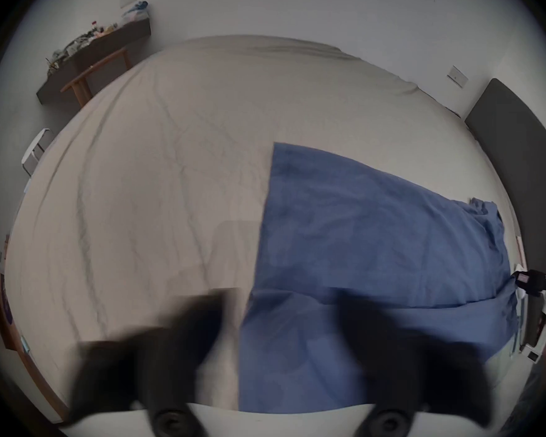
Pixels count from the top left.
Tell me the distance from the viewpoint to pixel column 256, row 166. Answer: That's 8.1 inches.
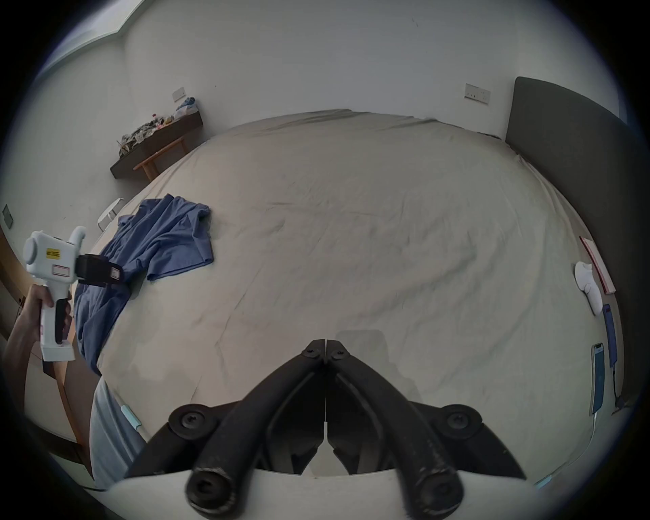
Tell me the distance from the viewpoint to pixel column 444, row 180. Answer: That's 14.6 inches.
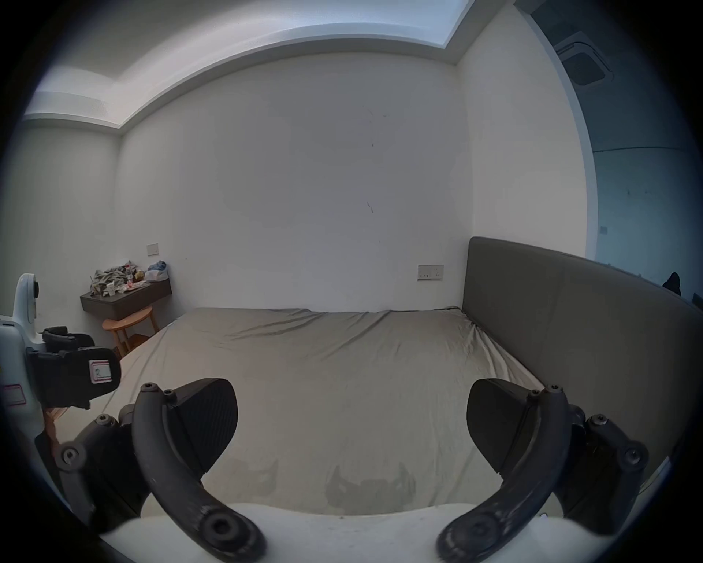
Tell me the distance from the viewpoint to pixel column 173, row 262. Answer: That's 49.4 inches.
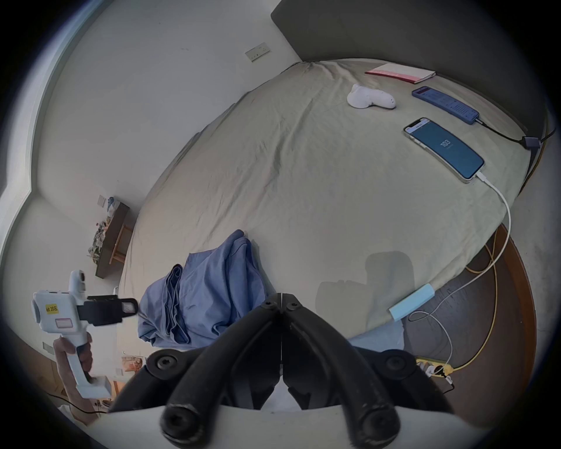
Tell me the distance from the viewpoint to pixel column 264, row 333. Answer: That's 2.7 inches.
